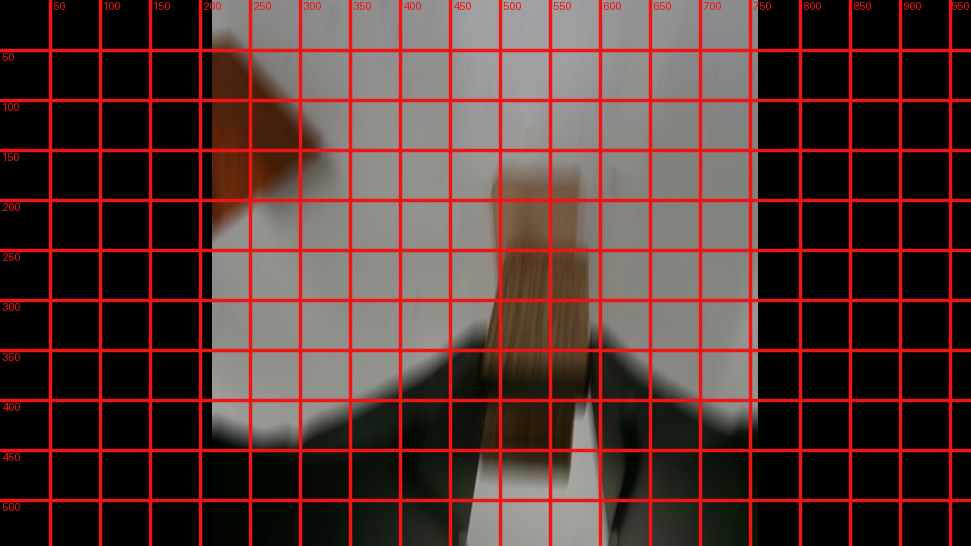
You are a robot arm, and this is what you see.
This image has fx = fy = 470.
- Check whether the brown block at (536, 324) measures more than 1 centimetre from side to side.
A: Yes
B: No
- A
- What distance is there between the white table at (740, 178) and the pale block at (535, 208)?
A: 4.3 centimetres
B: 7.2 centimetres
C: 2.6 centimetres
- B
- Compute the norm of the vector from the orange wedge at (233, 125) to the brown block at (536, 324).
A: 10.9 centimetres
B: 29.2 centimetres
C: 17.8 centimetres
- A
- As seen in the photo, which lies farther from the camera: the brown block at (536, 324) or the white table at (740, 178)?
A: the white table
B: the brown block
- A
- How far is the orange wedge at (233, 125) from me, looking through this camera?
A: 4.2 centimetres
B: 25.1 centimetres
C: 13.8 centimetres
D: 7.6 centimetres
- C
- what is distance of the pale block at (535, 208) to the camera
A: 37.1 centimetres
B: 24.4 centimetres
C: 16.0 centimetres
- C
